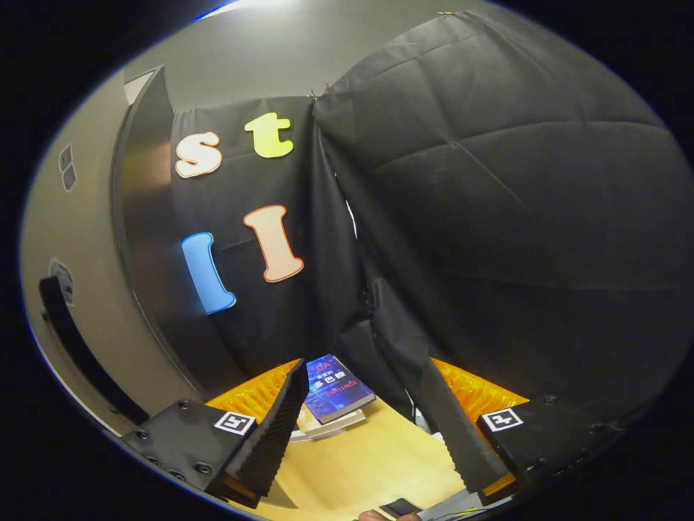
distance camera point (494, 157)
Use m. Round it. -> Maybe 0.37 m.
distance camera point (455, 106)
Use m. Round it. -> Maybe 0.38 m.
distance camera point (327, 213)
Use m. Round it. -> Maybe 0.89 m.
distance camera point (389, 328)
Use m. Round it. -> Maybe 0.85 m.
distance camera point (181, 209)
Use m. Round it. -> Maybe 0.62 m.
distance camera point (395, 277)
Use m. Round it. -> Maybe 0.78 m.
